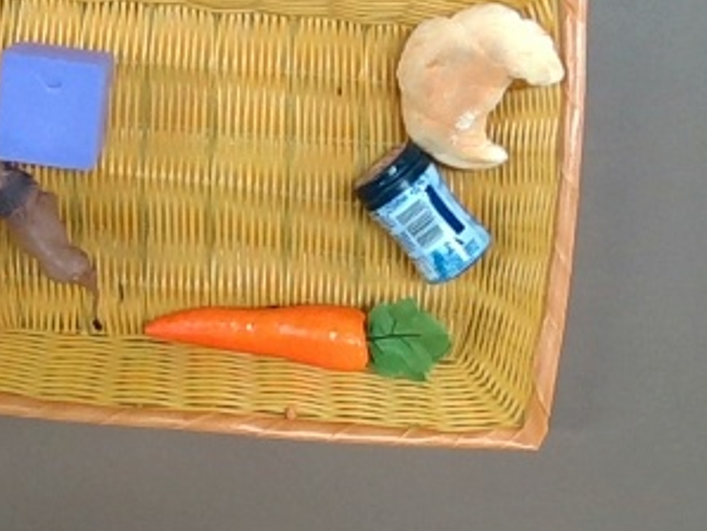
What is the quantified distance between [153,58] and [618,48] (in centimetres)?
28.5

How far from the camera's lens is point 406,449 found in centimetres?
62.5

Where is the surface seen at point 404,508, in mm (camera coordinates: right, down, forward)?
(32, 163, 632)

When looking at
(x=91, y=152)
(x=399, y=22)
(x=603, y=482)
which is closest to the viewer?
(x=91, y=152)

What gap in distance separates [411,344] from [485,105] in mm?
152

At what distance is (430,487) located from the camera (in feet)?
2.070

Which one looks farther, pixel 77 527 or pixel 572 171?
pixel 77 527

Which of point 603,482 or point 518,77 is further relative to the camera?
point 603,482

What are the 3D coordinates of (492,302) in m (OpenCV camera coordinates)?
(0.085, 0.023, 0.593)

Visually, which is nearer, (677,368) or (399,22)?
(399,22)

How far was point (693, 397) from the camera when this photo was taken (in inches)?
25.00

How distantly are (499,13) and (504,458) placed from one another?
29.1 centimetres

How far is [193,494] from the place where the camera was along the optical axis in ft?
2.021

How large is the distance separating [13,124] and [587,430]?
1.360 feet

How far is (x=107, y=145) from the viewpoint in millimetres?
561

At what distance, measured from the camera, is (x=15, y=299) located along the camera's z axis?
0.574 m

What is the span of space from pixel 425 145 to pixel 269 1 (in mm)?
127

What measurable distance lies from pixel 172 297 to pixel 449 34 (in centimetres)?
23.6

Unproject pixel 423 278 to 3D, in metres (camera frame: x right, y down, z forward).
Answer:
(0.041, 0.008, 0.577)

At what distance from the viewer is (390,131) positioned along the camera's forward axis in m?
0.580

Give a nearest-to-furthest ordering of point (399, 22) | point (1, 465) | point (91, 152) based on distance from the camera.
point (91, 152) → point (399, 22) → point (1, 465)

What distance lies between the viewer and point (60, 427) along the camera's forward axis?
23.58 inches

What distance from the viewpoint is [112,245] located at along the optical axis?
0.575 m
